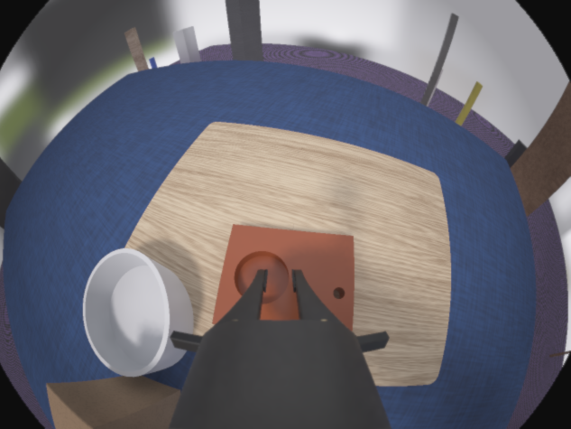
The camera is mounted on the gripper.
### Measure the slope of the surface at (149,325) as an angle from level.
0 deg

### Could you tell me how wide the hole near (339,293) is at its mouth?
0.011 m

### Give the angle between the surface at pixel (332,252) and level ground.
0 deg

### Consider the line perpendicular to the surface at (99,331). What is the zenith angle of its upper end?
90 deg

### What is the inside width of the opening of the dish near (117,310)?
0.113 m

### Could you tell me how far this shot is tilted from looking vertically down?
30 deg

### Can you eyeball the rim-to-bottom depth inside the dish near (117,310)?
0.039 m

